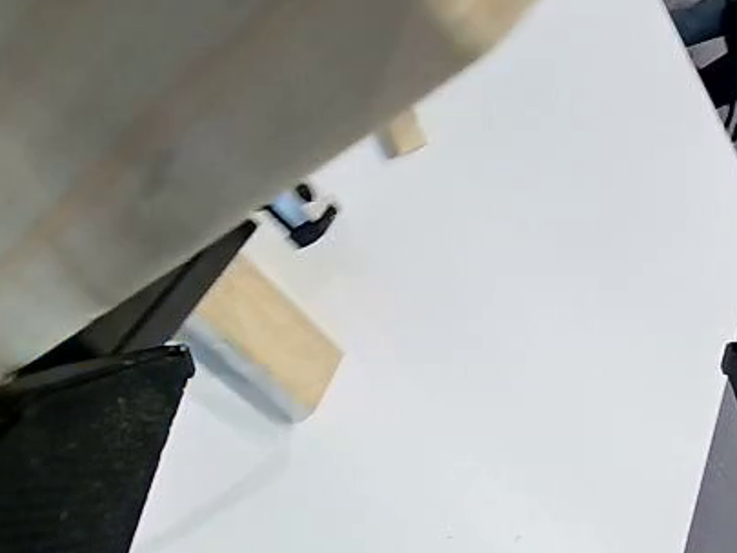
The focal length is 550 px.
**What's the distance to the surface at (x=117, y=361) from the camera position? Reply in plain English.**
Its depth is about 87 millimeters.

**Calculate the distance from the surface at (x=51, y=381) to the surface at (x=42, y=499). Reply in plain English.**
Straight line: 14 millimeters.

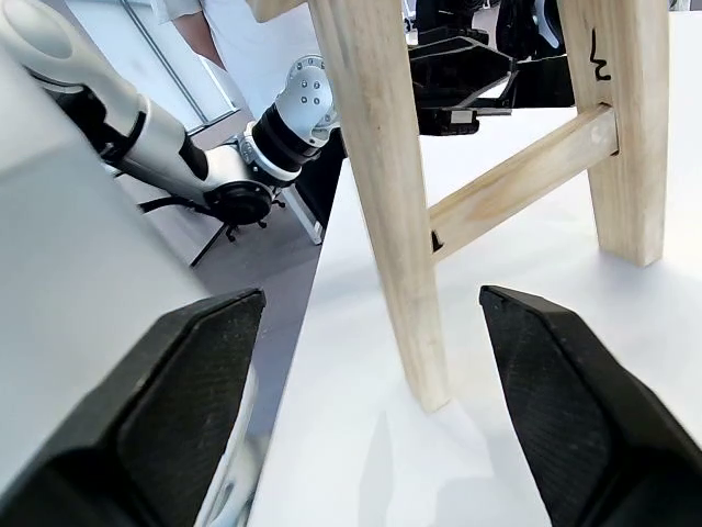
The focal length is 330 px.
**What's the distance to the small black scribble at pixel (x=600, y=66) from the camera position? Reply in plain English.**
Its depth is about 188 millimeters.

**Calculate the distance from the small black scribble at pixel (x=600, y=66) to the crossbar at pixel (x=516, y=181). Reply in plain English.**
Straight line: 81 millimeters.

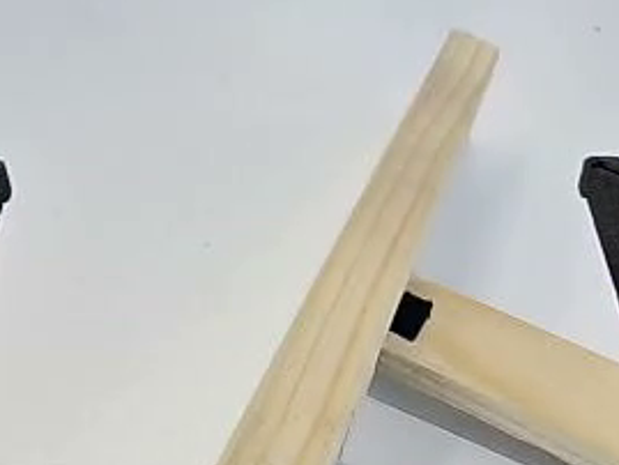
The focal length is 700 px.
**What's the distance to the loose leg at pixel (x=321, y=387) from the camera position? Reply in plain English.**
Its depth is about 148 millimeters.

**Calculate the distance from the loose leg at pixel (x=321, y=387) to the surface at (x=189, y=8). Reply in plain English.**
Straight line: 239 millimeters.

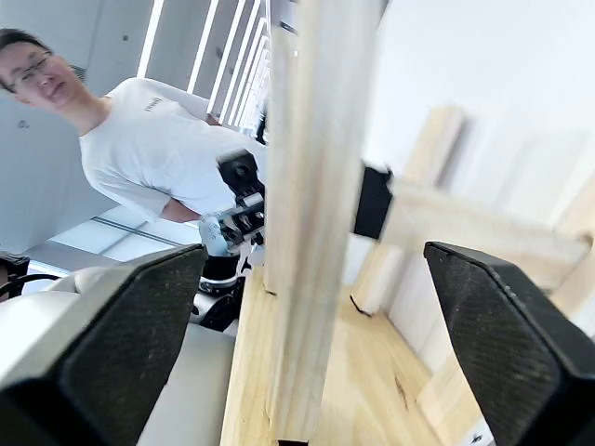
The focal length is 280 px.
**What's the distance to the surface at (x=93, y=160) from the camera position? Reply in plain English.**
Its depth is about 845 millimeters.

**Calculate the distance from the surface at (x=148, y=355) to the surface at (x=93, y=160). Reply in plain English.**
Straight line: 1022 millimeters.

